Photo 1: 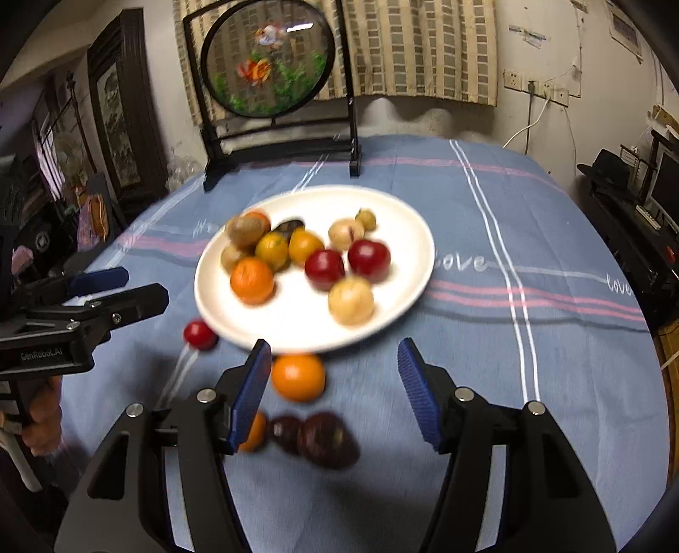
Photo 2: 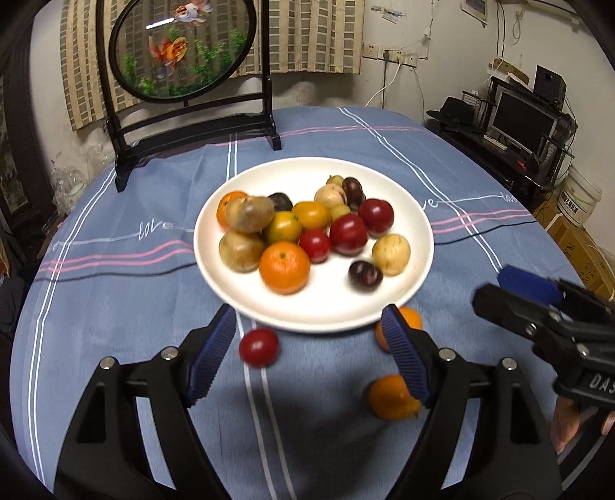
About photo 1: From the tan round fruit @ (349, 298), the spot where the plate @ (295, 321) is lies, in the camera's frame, 4.7 centimeters to the left, 2.4 centimeters down and 3.2 centimeters forward.
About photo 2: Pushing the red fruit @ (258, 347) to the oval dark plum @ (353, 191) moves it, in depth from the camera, farther
